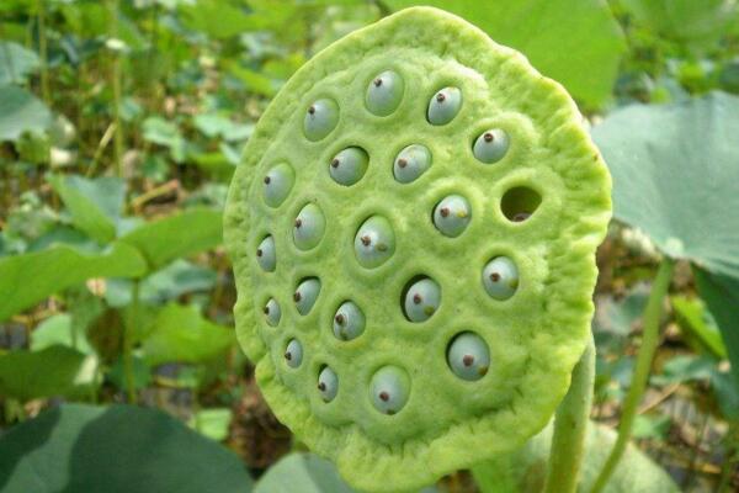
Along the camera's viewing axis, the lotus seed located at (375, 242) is 332 mm out.
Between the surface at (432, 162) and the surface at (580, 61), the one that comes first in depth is the surface at (432, 162).
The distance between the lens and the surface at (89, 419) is 473 mm.
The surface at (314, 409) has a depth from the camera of 345 mm.
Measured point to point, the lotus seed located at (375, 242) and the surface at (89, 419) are 187 mm apart.
